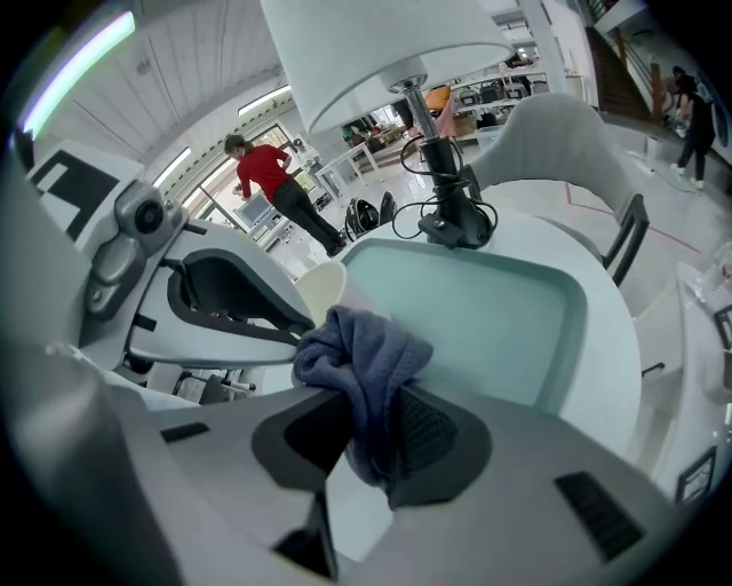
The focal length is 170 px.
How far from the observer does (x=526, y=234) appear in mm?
167

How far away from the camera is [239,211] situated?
1437 millimetres

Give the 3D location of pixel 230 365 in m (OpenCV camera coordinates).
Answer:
(-0.070, 0.037, 0.068)

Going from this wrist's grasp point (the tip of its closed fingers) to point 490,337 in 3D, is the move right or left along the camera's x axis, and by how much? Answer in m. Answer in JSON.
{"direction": "right", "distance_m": 0.112}

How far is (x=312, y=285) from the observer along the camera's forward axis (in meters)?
0.16

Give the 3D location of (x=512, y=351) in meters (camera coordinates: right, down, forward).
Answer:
(0.118, 0.051, 0.115)

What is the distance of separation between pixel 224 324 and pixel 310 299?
9.3 cm

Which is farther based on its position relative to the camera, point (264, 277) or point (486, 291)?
point (486, 291)

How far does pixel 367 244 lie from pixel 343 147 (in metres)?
4.01

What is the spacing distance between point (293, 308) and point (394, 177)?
3.15m

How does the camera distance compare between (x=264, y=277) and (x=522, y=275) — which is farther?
(x=522, y=275)

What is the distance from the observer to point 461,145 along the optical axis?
7.171 ft

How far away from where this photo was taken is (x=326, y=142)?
9.041ft

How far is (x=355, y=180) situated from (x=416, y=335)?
3998 millimetres

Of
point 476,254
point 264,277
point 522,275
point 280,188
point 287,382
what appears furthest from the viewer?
point 280,188

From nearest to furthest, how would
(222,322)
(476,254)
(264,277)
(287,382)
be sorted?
(222,322) → (264,277) → (476,254) → (287,382)

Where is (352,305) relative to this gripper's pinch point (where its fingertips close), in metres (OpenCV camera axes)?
(-0.007, -0.042, 0.023)

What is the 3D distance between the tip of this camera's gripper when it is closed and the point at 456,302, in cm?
12.2

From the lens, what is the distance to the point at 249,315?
113 mm

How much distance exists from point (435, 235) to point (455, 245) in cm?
2.8

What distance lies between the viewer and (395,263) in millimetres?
256

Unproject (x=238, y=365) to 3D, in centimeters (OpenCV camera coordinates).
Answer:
(-6.7, 3.8, 7.0)

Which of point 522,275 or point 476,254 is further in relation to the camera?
point 476,254

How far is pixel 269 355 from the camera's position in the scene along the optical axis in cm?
8.1

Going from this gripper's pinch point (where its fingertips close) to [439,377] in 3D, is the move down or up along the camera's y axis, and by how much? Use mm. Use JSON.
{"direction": "down", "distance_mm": 22}

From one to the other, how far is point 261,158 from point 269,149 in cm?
12.1

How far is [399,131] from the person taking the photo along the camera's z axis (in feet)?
10.84
